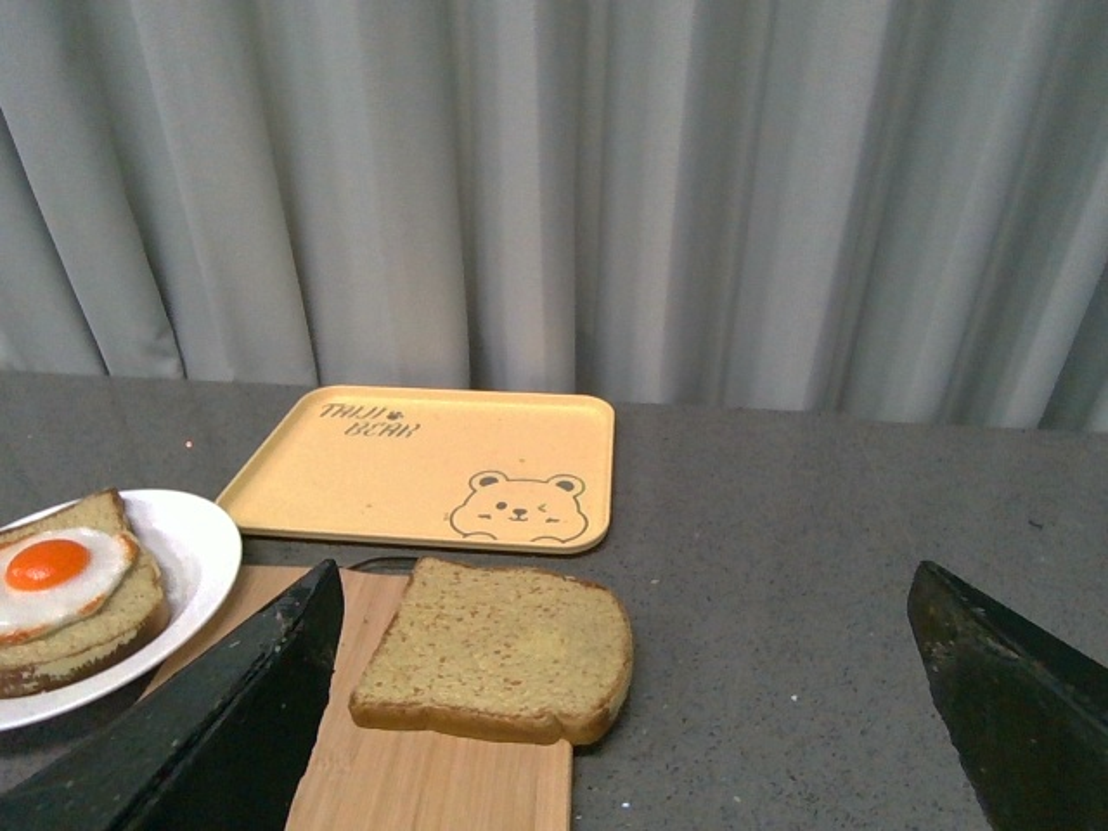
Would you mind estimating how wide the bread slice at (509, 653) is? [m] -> About 0.141 m, judging by the image.
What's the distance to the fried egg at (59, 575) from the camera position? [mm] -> Roughly 415 mm.
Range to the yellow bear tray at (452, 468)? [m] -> 0.607 m or so.
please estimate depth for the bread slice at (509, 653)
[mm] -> Close to 388 mm.
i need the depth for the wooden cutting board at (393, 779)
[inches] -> Estimated at 13.4 in.
